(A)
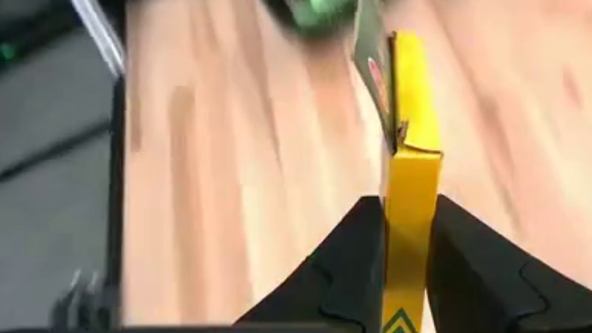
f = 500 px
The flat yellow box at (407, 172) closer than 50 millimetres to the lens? no
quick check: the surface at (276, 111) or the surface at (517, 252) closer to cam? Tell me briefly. Pretty sure it's the surface at (517, 252).
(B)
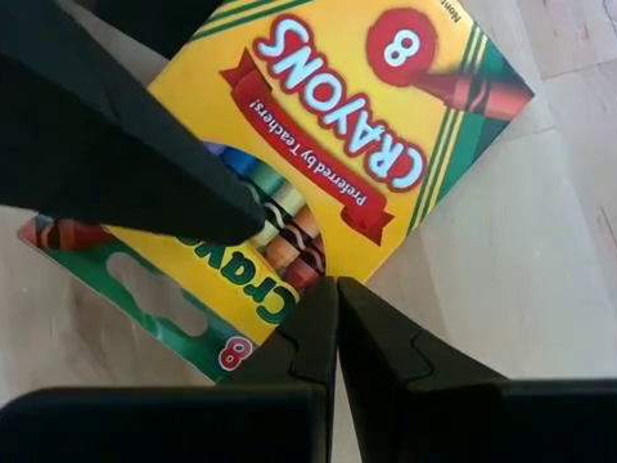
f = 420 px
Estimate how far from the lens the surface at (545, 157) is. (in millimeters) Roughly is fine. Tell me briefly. I'd say 112 millimetres.
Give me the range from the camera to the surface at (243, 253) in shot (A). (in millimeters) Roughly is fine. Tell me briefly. Somewhere near 461 millimetres.
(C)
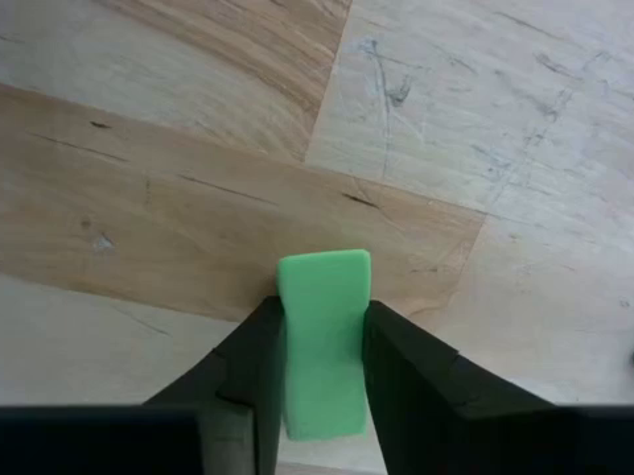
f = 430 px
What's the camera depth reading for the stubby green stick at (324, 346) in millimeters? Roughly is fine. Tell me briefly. Roughly 101 millimetres from the viewpoint.
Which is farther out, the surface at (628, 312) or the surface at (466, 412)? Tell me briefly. The surface at (628, 312) is the more distant one.
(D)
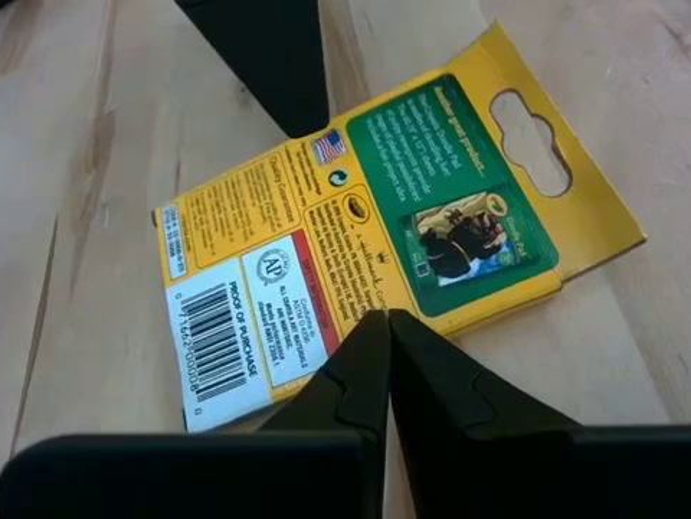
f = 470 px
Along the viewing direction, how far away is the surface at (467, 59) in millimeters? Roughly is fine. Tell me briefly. Approximately 126 millimetres.
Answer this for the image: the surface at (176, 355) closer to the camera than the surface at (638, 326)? no
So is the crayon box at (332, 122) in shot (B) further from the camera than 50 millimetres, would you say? yes
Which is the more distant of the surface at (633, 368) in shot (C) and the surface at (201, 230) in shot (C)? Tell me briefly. The surface at (633, 368) in shot (C), it's more distant.
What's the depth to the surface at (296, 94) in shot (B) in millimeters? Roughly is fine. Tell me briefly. Around 100 millimetres.
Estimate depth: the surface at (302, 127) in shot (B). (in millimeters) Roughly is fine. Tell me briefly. I'd say 100 millimetres.
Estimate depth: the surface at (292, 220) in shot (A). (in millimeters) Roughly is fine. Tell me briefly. The depth is 449 millimetres.
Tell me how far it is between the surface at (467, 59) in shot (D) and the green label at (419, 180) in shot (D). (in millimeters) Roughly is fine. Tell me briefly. It comes to 38 millimetres.
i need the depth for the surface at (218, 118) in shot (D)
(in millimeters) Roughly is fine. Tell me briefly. The depth is 171 millimetres.
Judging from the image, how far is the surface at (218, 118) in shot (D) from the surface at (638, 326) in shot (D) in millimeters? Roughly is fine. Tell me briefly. ~146 millimetres
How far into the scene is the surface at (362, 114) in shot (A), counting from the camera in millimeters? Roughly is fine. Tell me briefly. About 456 millimetres from the camera.
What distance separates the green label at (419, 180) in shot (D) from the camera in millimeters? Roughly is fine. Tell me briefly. That's 119 millimetres.
